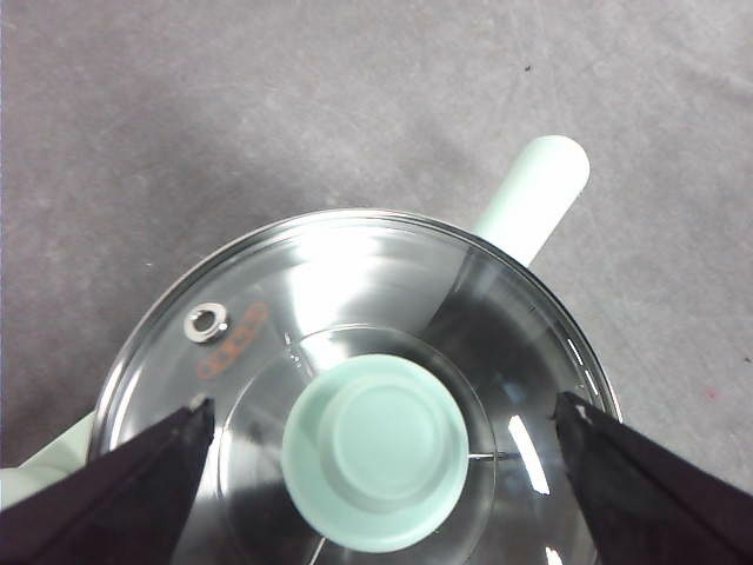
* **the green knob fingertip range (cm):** 0.9
